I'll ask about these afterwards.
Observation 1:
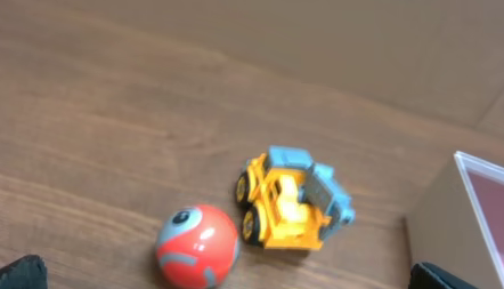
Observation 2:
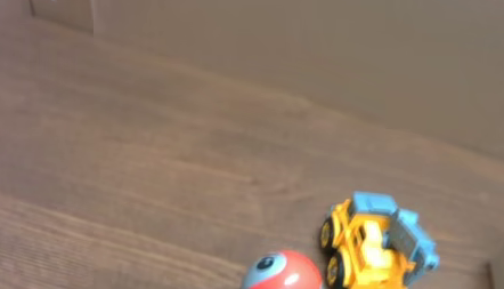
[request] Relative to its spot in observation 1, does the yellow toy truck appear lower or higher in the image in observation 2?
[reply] lower
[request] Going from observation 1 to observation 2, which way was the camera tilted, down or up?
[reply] up
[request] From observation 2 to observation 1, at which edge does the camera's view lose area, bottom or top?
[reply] top
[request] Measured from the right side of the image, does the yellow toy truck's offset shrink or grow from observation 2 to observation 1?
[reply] grow
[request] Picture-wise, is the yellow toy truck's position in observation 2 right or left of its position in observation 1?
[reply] right
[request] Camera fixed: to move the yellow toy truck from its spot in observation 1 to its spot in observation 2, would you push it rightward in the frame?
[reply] yes
